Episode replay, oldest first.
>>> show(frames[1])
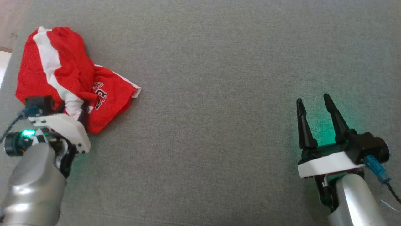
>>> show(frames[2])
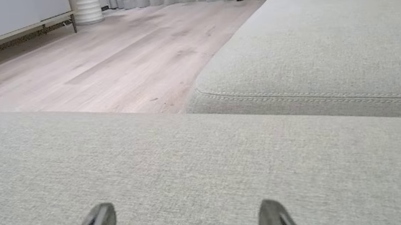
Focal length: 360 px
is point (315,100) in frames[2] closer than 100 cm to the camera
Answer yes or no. Yes
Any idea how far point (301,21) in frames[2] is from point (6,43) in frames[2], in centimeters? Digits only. 270.1
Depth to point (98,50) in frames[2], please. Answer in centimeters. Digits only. 233.7
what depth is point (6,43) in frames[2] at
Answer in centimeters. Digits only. 277.2
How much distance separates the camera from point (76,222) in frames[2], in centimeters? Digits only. 18.8
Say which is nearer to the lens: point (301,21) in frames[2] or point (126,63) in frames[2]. point (301,21) in frames[2]
